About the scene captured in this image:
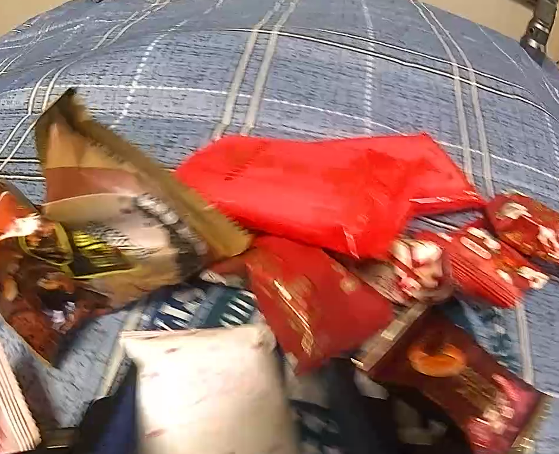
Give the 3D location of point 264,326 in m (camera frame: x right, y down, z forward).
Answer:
(-0.005, 0.034, 0.120)

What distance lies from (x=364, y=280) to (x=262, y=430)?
0.064 meters

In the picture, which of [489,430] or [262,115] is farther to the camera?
[262,115]

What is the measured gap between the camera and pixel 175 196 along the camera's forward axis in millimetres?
110

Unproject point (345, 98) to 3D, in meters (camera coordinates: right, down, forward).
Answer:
(0.045, -0.085, 0.229)

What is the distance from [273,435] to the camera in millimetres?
97

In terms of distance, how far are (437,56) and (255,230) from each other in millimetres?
234

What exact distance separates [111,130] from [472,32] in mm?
413

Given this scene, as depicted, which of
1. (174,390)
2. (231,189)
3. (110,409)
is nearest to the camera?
(110,409)

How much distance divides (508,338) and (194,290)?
0.461ft

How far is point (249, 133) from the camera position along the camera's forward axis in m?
0.206

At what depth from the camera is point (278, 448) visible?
9.5 centimetres

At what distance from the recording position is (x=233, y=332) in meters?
0.116

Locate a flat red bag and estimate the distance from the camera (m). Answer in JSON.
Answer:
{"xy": [321, 191], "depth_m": 0.134}

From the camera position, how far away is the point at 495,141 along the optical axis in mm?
220

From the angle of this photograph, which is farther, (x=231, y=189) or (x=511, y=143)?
(x=511, y=143)

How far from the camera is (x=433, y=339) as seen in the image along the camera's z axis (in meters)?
0.127

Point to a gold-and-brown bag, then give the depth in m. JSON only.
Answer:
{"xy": [84, 244], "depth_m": 0.098}

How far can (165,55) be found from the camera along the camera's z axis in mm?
231
